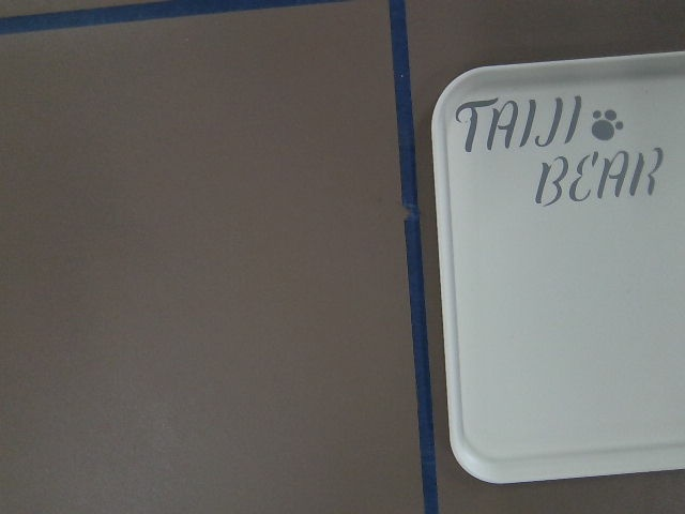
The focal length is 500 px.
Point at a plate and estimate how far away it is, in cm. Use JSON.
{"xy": [568, 322], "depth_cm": 32.7}
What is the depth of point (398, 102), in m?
0.312
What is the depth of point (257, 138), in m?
0.316
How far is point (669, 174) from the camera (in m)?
0.315
